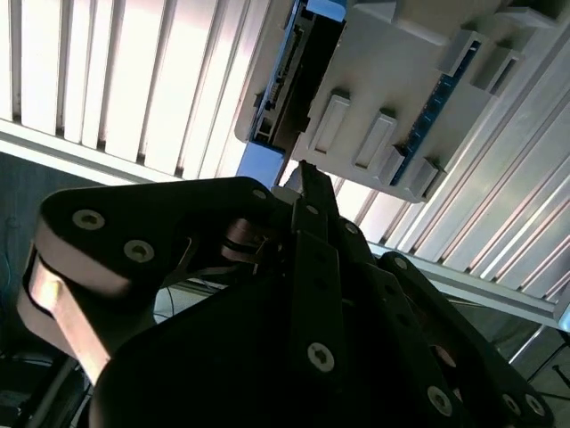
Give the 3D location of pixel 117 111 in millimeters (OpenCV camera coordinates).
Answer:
(-158, -96, 332)

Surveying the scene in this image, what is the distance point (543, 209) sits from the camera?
14.96 inches

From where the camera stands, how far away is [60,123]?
341 millimetres

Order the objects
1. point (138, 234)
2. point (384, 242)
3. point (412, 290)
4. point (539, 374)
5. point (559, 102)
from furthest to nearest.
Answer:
point (539, 374)
point (384, 242)
point (559, 102)
point (412, 290)
point (138, 234)

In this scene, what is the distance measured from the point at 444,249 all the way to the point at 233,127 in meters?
0.275

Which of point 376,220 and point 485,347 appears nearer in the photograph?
point 485,347

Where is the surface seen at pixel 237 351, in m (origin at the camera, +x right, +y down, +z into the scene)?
(-0.009, 0.027, 0.067)

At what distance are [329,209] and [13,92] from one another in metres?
0.347

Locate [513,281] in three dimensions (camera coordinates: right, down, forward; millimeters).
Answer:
(284, 86, 432)

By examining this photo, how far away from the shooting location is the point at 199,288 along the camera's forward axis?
1.350 meters

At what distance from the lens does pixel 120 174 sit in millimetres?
368

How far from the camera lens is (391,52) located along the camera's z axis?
296mm

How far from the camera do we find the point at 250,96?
1.045 feet

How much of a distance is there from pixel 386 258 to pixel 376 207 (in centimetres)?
26.9

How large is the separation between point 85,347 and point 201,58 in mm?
289

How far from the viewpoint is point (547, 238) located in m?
0.399

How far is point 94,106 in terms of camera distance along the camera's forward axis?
1.083 feet

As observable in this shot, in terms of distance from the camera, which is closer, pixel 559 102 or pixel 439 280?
pixel 559 102

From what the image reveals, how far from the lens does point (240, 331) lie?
2.80 inches

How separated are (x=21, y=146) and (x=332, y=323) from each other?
1.304 ft

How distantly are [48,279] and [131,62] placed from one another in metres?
0.289

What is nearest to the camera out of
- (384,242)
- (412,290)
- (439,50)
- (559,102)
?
(412,290)

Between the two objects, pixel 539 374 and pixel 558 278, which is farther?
pixel 539 374
